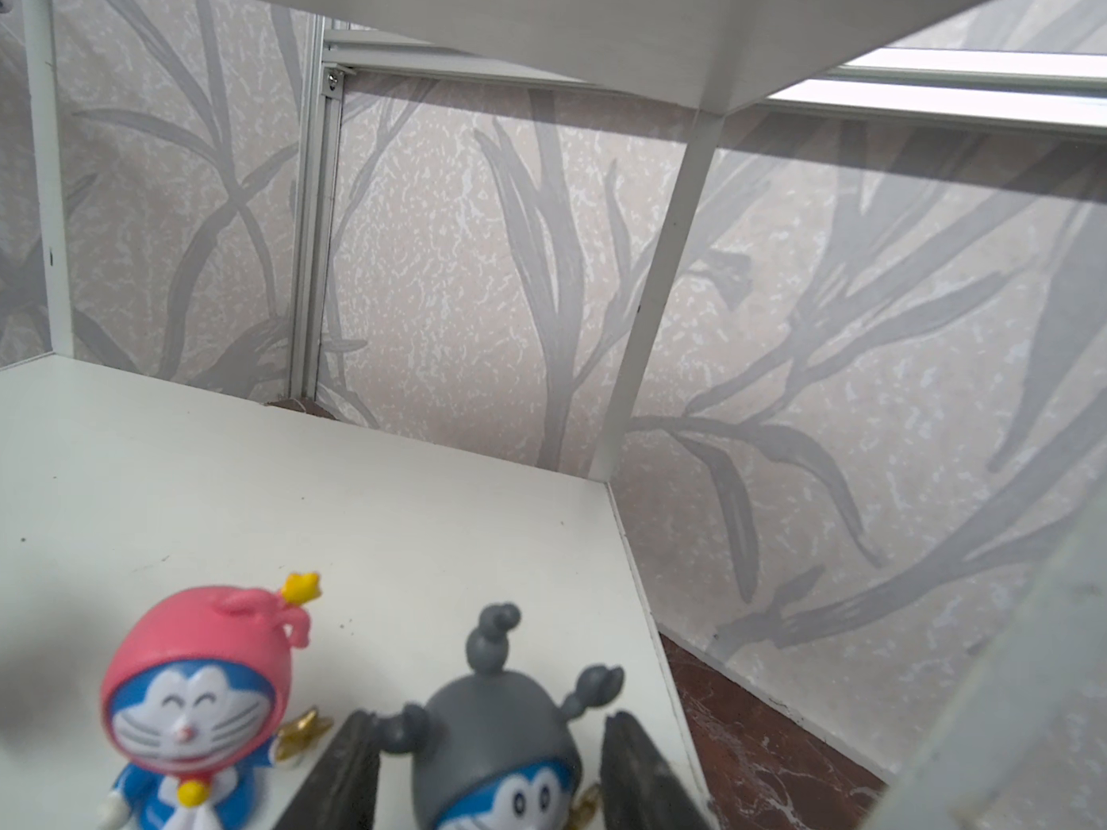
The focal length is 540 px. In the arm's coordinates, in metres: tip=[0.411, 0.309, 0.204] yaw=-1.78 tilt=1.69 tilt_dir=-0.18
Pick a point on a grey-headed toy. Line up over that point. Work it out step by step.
Grey-headed toy: pixel (494, 741)
Spot straight below the gripper: (476, 735)
Error right in the image ≈ 0.001 m
Error up in the image ≈ -0.009 m
Image right, in the arm's axes = (cos(yaw), sin(yaw)) = (cos(-1.78), sin(-1.78)) = (-0.208, -0.978)
Image up, in the arm's axes = (-sin(yaw), cos(yaw)) = (0.978, -0.208)
Move = error right × image right + error up × image up = 0.001 × (-0.208, -0.978) + (-0.009) × (0.978, -0.208) = (-0.009, 0.001) m
Target = tip + move = (0.411, 0.309) + (-0.009, 0.001) = (0.402, 0.310) m
Distance to move = √((-0.009)² + 0.001²) = 0.009 m
Lined up already (within 0.02 m)? 0.009 < 0.02, so yes
